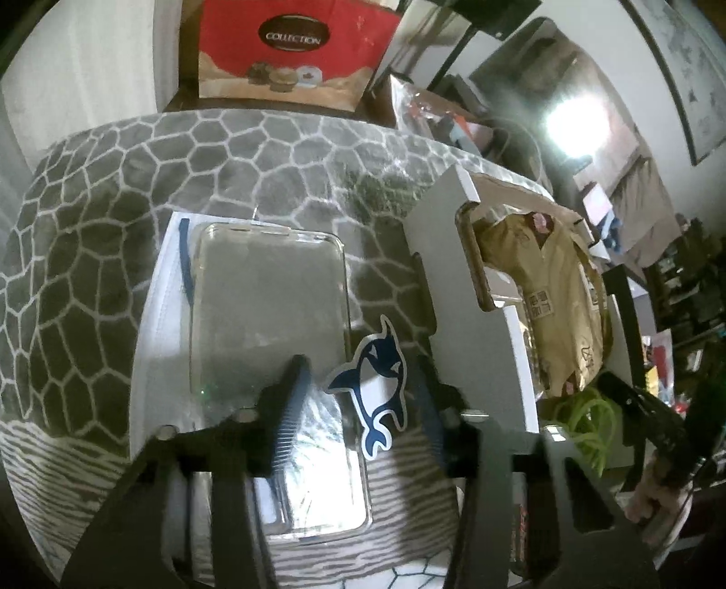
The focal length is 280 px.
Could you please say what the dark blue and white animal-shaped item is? A whale-like sticker
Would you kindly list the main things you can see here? Clear case, whale sticker, white box, brown packaging, red package, patterned cloth, bright light, gripper fingers
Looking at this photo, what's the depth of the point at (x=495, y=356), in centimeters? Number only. 11
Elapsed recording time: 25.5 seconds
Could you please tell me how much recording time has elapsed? 25.5 seconds
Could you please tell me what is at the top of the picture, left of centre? It is a red bag or box with the word "COLLECTION" on it.
